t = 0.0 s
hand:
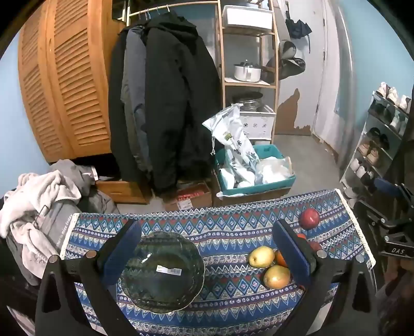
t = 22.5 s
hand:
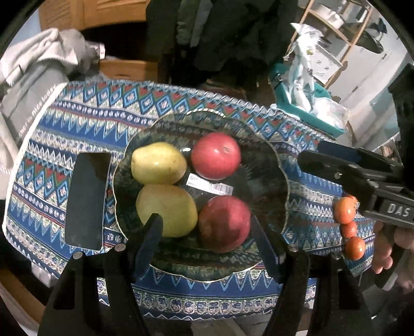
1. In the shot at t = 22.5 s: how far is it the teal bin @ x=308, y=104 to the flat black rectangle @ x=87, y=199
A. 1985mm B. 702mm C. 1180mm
B.
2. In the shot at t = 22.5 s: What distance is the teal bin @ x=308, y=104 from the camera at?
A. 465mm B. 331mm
A.
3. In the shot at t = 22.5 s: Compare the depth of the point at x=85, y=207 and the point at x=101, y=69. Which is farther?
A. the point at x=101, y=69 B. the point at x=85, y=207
A.
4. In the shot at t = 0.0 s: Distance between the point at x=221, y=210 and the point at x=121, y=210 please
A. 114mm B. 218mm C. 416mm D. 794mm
D.
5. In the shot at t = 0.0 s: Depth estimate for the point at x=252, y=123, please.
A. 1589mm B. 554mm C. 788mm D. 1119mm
C.
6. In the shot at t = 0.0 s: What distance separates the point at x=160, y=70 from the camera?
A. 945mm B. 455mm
B.
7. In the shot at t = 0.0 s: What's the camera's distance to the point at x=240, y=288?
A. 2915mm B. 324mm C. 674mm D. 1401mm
B.
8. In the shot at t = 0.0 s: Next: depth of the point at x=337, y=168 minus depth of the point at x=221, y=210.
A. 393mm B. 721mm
B.
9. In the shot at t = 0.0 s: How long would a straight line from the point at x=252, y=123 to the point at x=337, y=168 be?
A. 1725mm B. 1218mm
B.
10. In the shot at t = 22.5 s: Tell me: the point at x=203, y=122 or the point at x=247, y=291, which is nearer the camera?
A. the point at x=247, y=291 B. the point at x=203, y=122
A.
